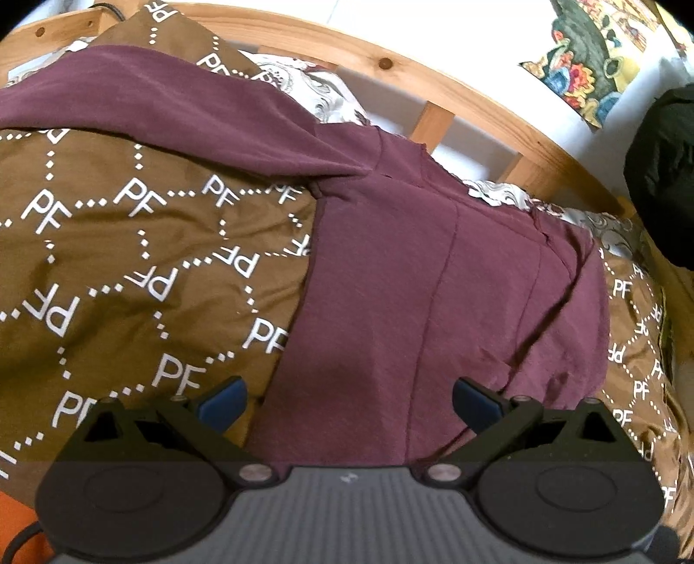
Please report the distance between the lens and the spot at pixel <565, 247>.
386 millimeters

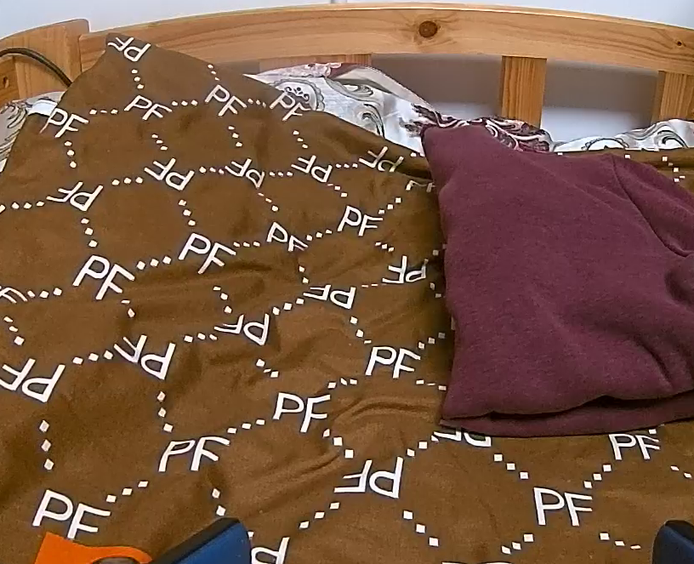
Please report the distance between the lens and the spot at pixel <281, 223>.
473 millimeters

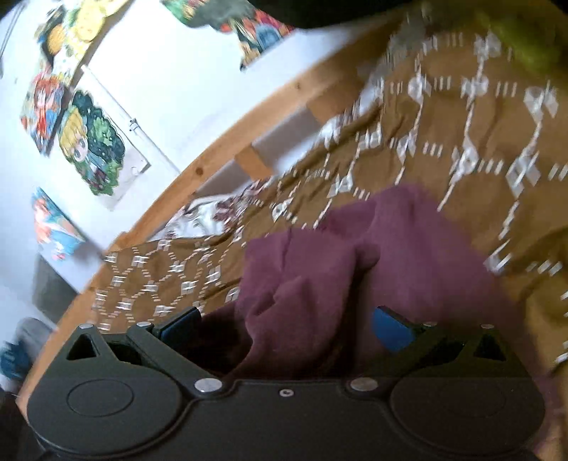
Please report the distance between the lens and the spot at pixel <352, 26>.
388 millimeters

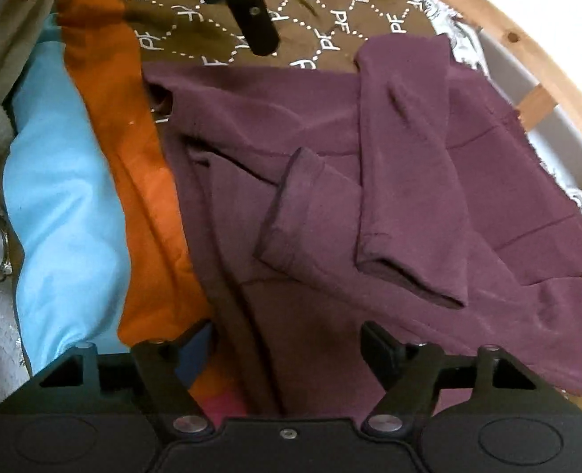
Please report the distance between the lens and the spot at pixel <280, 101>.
260 millimeters

